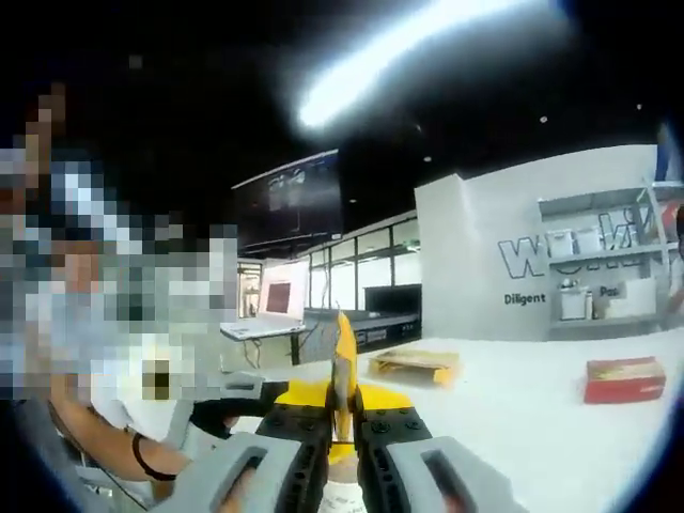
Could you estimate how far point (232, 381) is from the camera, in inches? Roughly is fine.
6 in
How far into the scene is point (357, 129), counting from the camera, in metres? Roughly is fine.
2.09 m
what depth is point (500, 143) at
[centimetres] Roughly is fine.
189 cm
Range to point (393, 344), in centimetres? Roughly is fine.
271 cm
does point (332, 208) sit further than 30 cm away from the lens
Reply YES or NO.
YES
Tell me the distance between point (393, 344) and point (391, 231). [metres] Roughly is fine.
2.35 m
